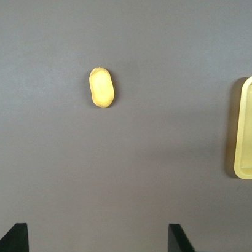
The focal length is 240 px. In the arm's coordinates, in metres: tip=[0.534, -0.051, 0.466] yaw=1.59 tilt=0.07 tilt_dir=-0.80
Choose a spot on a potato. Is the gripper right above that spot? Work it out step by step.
Potato: at (101, 88)
Where the gripper would land: (118, 149)
Offset right in the picture ≈ -0.037 m
Offset up in the picture ≈ 0.150 m
Picture right, in the arm's axes = (cos(yaw), sin(yaw)) = (cos(1.59), sin(1.59)) = (-0.019, 1.000)
Picture up, in the arm's axes = (-sin(yaw), cos(yaw)) = (-1.000, -0.019)
Move = offset right * picture right + offset up * picture up = -0.037 * (-0.019, 1.000) + 0.150 * (-1.000, -0.019) = (-0.149, -0.040) m
Target = tip + move = (0.534, -0.051) + (-0.149, -0.040) = (0.385, -0.091) m
Length of the move = sqrt((-0.149)^2 + (-0.040)^2) = 0.154 m
Lined up (within 0.02 m)? 0.154 >= 0.02, so no
